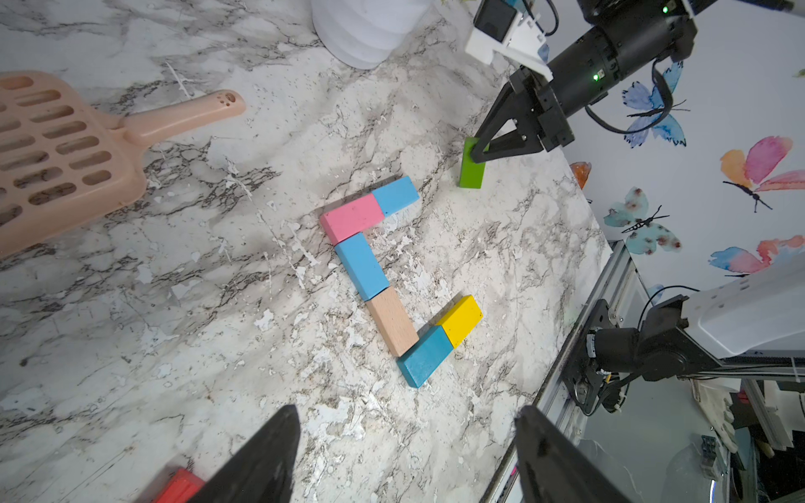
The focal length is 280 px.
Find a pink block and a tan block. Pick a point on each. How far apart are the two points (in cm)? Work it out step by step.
Pink block: at (353, 217), depth ≈ 28.1 cm
Tan block: at (387, 309), depth ≈ 27.8 cm
Gap in the image plane ≈ 9.2 cm
Depth gap = 28.1 - 27.8 = 0.3 cm
Total distance = sqrt(gap in the image plane^2 + depth gap^2) = sqrt(9.2^2 + 0.3^2) = 9.2 cm
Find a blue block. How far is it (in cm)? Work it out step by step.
Position in the image: (364, 271)
Opposite edges: (347, 239), (377, 293)
Size in pixels = sqrt((377 - 347)^2 + (293 - 239)^2) = 62 px
Actual size ≈ 5.7 cm
Distance = focal length * actual size / size in pixels = 280 * 5.7 / 62 = 25.7 cm
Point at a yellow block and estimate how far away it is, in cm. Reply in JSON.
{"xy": [465, 315], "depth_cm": 33.0}
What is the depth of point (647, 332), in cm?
37.4
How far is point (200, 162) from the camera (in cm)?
23.4
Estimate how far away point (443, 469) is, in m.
0.29
